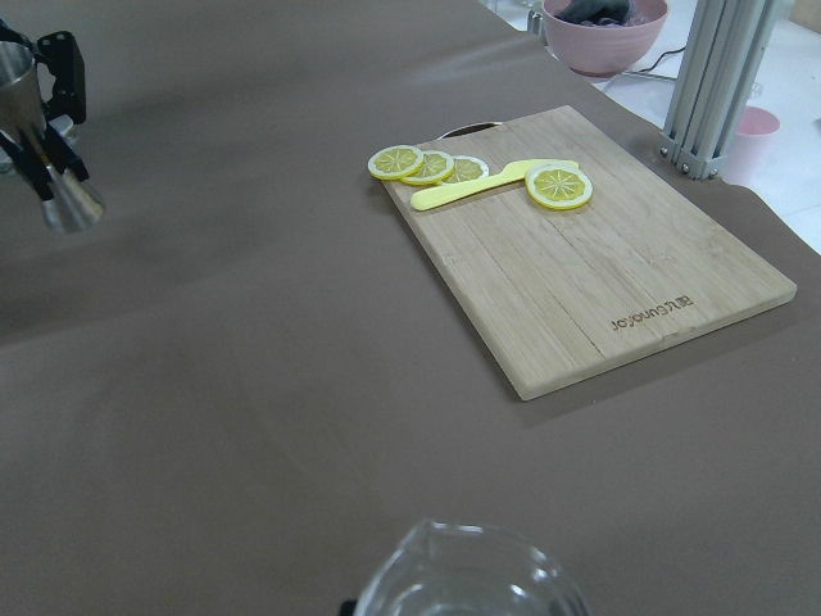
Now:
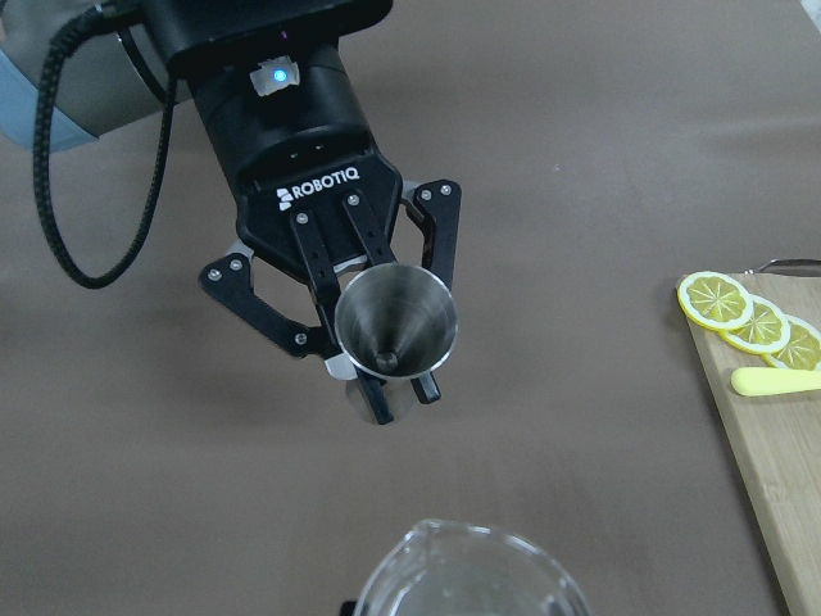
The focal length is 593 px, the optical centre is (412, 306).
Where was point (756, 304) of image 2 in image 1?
[426, 155]
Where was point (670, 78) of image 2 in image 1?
[364, 54]
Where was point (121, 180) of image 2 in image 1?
out of view
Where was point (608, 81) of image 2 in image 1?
[314, 67]
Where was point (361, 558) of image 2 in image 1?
[109, 404]
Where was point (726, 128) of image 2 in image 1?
[410, 72]
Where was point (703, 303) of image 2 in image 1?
[386, 165]
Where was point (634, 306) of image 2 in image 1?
[342, 189]
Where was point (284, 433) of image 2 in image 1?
[37, 344]
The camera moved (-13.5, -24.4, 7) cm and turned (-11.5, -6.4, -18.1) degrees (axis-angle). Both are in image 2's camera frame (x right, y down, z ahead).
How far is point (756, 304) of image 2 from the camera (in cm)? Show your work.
In image 1: (426, 155)
Lens distortion: small
With the camera's turn undone = (426, 155) rotated by (11.5, 6.4, 18.1) degrees = (566, 43)
Shift in y = 43 − 304 = -261 px
Pixels from centre = 43 − 306 = -263 px
Depth = (focal length × move down − pixels from centre × move ahead) / shift = (593 × (-24.4) − (-263) × 7) / (-261) = (-14469.2 − (-1841)) / (-261) = -12628.2 / (-261) = 48.4 cm
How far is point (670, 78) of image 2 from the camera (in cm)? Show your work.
In image 1: (364, 54)
Lens distortion: small
With the camera's turn undone = (364, 54) rotated by (11.5, 6.4, 18.1) degrees = (539, -94)
Shift in y = -94 − 78 = -172 px
Pixels from centre = -94 − 306 = -400 px
Depth = (focal length × move down − pixels from centre × move ahead) / shift = (593 × (-24.4) − (-400) × 7) / (-172) = (-14469.2 − (-2800)) / (-172) = -11669.2 / (-172) = 67.8 cm
